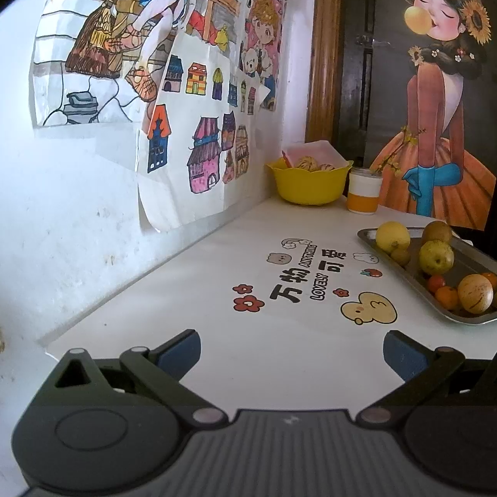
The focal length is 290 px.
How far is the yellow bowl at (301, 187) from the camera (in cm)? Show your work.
Actual size ≈ 16.5 cm
Opposite edges: (275, 180), (344, 184)
Apparent size = sqrt((344 - 275)^2 + (184 - 180)^2) = 69 px
Distance = focal length * actual size / apparent size = 290 * 16.5 / 69 = 69.3 cm
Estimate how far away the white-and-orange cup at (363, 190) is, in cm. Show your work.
Actual size ≈ 7.5 cm
Opposite edges: (348, 189), (379, 193)
Apparent size = sqrt((379 - 348)^2 + (193 - 189)^2) = 31 px
Distance = focal length * actual size / apparent size = 290 * 7.5 / 31 = 70.2 cm
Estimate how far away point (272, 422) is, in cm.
5.7
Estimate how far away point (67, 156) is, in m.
0.172
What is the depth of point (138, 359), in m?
0.080
